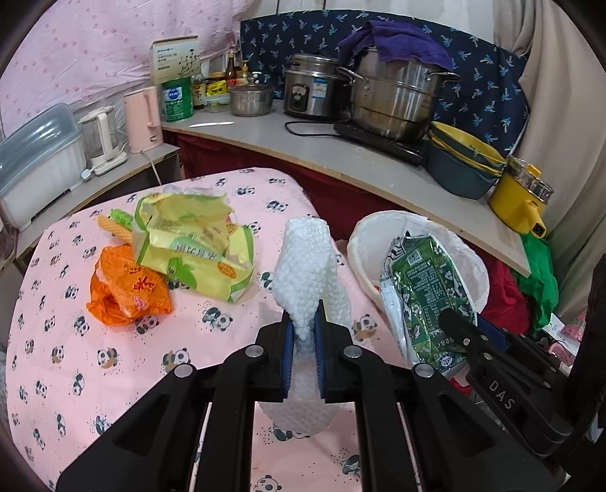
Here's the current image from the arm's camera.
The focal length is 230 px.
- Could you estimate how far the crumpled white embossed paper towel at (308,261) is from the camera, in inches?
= 4.7
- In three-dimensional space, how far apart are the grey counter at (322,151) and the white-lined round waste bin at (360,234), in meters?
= 0.298
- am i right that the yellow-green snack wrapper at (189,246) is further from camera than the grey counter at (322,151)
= No
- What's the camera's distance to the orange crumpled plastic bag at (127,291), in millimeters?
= 202
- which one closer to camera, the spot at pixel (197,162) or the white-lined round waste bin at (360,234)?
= white-lined round waste bin at (360,234)
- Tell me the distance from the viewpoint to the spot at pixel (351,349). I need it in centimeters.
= 7.8
